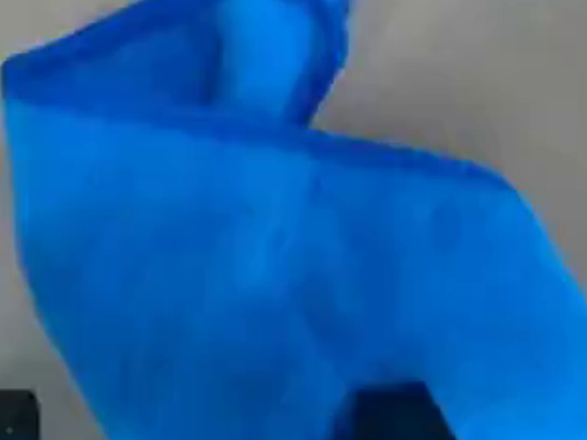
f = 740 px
Query: what is distance of pixel (x=151, y=260) to the camera
Answer in mm.
Result: 142 millimeters
Query: Roughly how far is pixel (x=385, y=69) from pixel (x=256, y=187) in the actual scene? Answer in mm.
Result: 52 millimeters
Query: Looking at this photo, what's the depth of pixel (x=56, y=115)? Answer in mm.
Result: 139 millimeters
Query: Where along the depth axis is pixel (x=256, y=187), counting from the camera? Answer in mm.
Result: 141 millimeters
Query: Nearer to camera: pixel (x=246, y=90), or pixel (x=385, y=69)?
Result: pixel (x=246, y=90)
Query: Where along the depth axis is pixel (x=416, y=307), counting from the camera? Answer in mm.
Result: 150 millimeters
